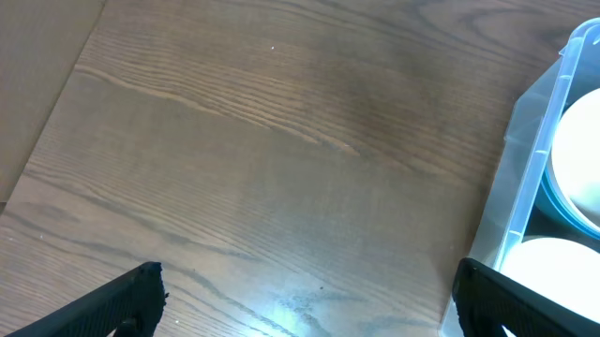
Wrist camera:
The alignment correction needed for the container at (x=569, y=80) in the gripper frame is 24.7 cm right and 2.4 cm up.
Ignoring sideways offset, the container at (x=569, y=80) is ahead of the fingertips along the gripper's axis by 21.6 cm.
